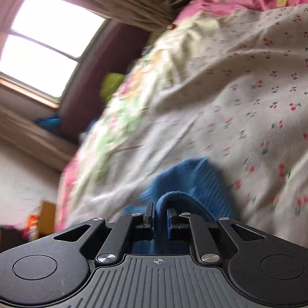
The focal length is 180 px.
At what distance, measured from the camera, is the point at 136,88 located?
27.14 inches

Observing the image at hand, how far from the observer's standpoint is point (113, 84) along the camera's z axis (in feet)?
5.473

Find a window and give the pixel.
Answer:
(47, 49)

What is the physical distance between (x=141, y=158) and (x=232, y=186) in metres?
0.254

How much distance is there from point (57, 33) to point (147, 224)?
2496 mm

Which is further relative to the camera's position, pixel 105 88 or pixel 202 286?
pixel 105 88

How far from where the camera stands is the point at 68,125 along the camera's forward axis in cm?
210.6

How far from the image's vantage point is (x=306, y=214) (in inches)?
4.21

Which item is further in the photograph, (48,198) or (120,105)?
(48,198)

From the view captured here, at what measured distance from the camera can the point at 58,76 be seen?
6.442ft

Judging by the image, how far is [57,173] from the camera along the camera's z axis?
232.3 cm

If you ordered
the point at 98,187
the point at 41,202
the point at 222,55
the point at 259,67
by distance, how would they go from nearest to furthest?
the point at 259,67 → the point at 222,55 → the point at 98,187 → the point at 41,202

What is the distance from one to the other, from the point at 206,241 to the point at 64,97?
8.021 feet

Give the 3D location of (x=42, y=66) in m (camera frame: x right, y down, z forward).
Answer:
(-1.495, -1.204, 1.816)

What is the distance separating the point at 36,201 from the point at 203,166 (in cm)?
231.6

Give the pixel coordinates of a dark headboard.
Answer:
(102, 78)

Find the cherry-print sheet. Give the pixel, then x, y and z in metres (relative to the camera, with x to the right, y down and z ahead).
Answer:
[265, 106], at (0.139, -0.062, 0.185)

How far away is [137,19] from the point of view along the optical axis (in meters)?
1.360

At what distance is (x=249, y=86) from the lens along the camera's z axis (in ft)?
0.724

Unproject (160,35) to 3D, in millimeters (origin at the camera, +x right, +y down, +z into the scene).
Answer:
(51, -1152, 1438)
